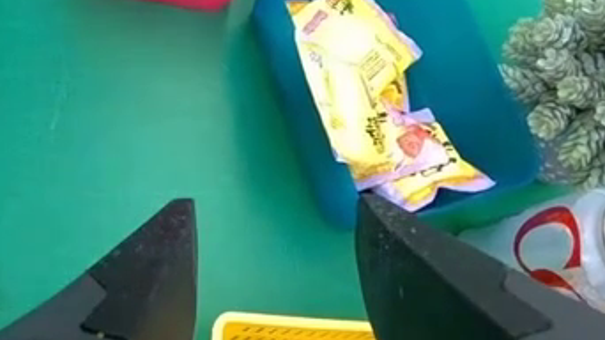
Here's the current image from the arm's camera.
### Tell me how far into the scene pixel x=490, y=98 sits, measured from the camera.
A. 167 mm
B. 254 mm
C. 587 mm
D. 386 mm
D

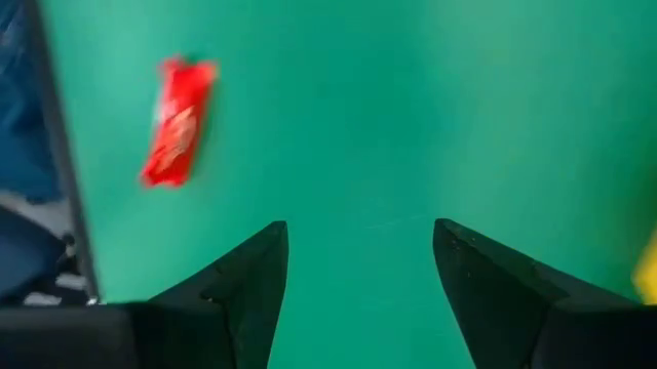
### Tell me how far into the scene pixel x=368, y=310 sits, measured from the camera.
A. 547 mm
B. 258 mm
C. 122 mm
B

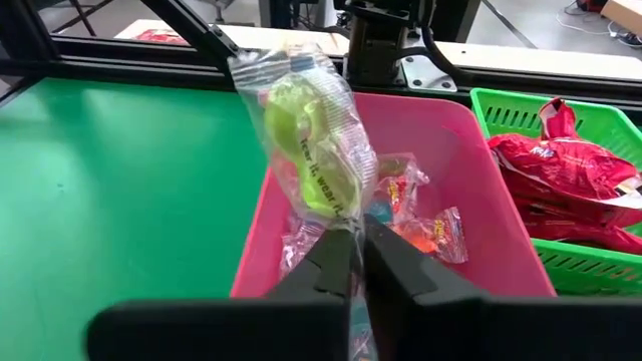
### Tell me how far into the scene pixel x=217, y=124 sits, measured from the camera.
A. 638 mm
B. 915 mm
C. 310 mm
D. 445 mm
C

